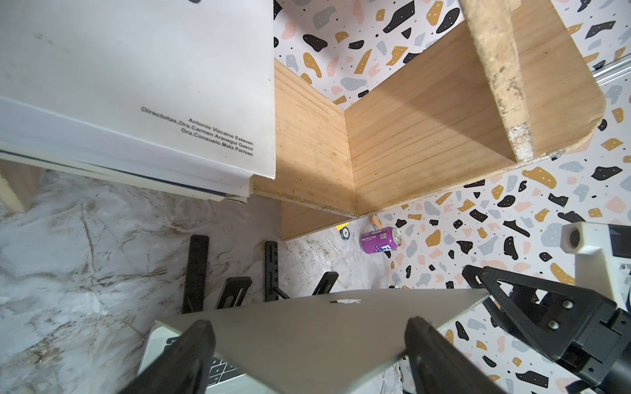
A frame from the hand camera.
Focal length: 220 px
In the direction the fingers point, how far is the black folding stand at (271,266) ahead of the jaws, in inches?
11.6 inches
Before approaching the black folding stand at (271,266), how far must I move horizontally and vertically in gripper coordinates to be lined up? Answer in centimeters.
left by 8.2 centimeters, then down by 22.6 centimeters
